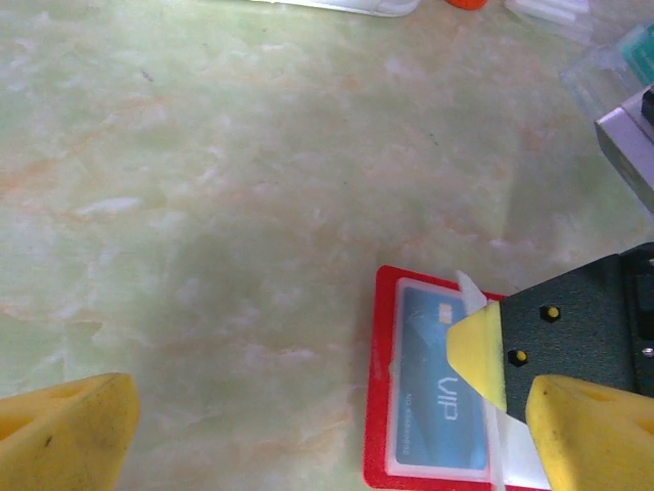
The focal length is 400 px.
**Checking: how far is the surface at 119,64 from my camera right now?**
23.9 cm

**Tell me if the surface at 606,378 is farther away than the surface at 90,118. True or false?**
false

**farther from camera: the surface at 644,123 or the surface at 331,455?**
the surface at 331,455

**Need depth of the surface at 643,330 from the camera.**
11.5 cm

